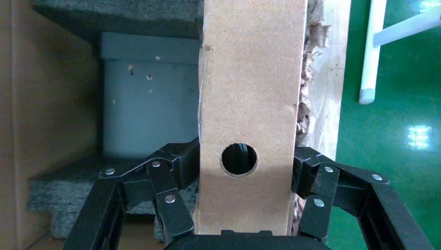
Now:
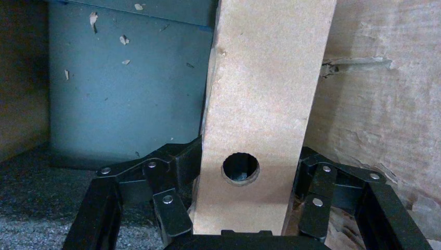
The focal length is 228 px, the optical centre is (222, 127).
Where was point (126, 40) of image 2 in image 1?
[150, 78]
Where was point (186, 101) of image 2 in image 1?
[190, 113]
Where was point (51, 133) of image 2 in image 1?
[103, 141]
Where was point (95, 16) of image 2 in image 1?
[131, 65]
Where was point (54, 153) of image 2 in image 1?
[105, 155]
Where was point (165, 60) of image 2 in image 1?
[175, 88]
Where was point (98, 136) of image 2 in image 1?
[133, 141]
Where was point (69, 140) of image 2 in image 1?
[114, 145]
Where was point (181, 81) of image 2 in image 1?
[186, 100]
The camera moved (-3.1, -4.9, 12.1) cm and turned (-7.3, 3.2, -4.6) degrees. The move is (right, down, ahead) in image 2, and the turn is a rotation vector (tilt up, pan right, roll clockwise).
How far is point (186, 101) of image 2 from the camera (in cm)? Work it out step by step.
In image 1: (190, 113)
Lens distortion: small
Corrected for the turn = (190, 113) rotated by (7.3, -3.2, 4.6) degrees = (179, 80)
Disparity in y = 80 − 101 = -21 px
Pixels from centre = 80 − 127 = -47 px
Depth = (focal length × move down − pixels from centre × move ahead) ÷ disparity = (228 × (-4.9) − (-47) × 12.1) ÷ (-21) = (-1117.2 − (-568.7)) ÷ (-21) = -548.5 ÷ (-21) = 26.1 cm
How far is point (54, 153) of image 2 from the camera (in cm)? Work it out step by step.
In image 1: (105, 155)
Lens distortion: small
Corrected for the turn = (105, 155) rotated by (7.3, -3.2, 4.6) degrees = (88, 116)
Disparity in y = 116 − 153 = -37 px
Pixels from centre = 116 − 127 = -11 px
Depth = (focal length × move down − pixels from centre × move ahead) ÷ disparity = (228 × (-4.9) − (-11) × 12.1) ÷ (-37) = (-1117.2 − (-133.1)) ÷ (-37) = -984.1 ÷ (-37) = 26.6 cm
